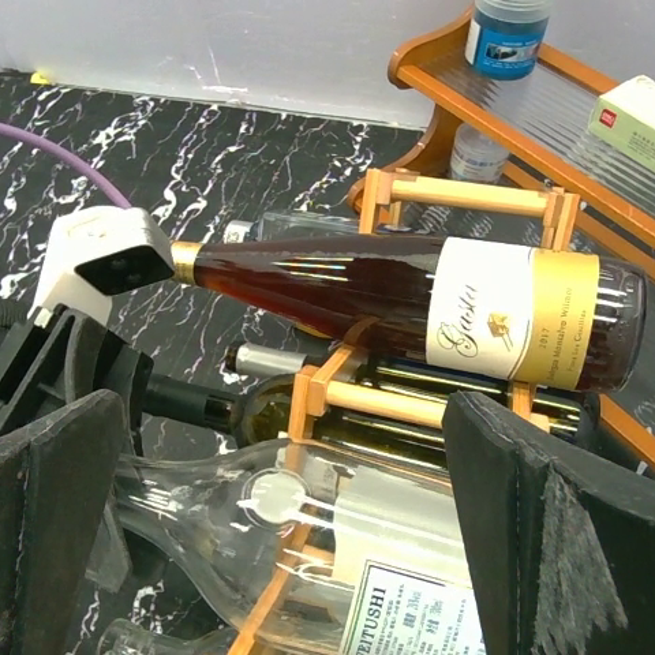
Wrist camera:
Estimate the bottle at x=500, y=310's position minus the fingertip point, component-wise along the camera axes x right, y down, z forward, in metres.
0.103, -0.030, 0.154

